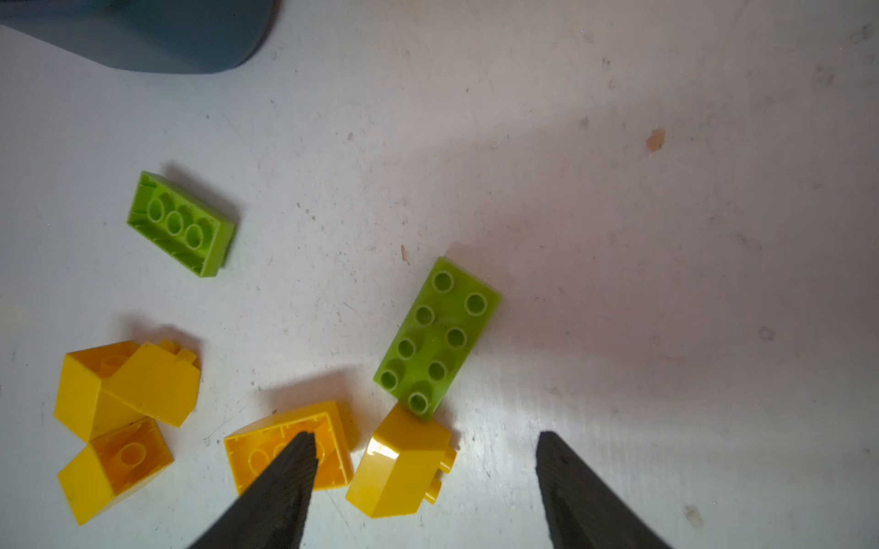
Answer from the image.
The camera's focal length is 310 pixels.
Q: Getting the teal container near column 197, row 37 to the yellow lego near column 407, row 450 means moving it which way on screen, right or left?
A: right
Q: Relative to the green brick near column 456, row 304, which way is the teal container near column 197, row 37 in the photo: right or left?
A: left
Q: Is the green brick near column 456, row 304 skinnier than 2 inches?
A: Yes
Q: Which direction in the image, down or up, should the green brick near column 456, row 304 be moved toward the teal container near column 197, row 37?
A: up
